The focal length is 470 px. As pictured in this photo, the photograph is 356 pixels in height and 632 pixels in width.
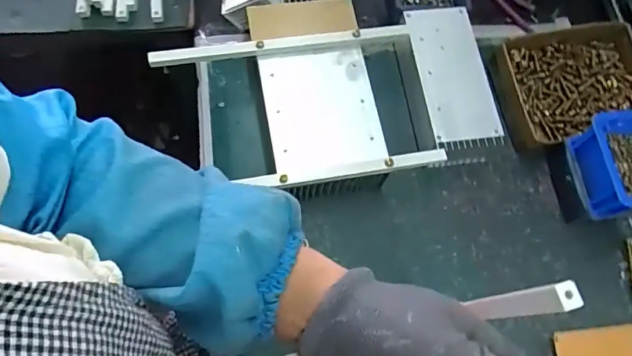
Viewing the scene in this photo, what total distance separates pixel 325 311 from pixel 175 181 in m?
0.122

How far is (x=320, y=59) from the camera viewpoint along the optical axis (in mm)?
526

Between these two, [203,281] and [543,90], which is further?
[543,90]

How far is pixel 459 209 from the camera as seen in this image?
0.538 meters

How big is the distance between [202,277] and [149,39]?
471mm

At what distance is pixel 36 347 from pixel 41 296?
0.061 ft

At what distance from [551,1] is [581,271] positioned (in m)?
0.386

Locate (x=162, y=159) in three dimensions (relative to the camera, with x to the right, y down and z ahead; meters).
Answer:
(-0.098, -0.012, 0.298)

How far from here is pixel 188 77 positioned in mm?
742

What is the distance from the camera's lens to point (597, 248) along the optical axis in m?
0.538

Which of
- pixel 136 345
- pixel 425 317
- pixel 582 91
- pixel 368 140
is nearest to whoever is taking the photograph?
pixel 136 345

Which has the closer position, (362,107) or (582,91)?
(362,107)

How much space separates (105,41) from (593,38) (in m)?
0.640

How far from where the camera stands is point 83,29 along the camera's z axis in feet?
1.912

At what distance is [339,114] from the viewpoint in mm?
508

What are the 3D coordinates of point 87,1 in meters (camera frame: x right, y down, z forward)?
(-0.282, -0.218, 0.575)

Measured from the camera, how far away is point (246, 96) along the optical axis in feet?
1.882

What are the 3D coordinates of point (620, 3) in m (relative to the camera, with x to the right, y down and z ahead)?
(0.433, -0.248, 0.664)

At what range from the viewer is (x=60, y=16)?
0.580 m

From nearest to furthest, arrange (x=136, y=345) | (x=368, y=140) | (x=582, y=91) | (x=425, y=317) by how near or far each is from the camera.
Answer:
(x=136, y=345) → (x=425, y=317) → (x=368, y=140) → (x=582, y=91)

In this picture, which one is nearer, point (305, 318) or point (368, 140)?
point (305, 318)

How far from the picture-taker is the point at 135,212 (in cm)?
26.7

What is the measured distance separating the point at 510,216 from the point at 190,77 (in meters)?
0.514
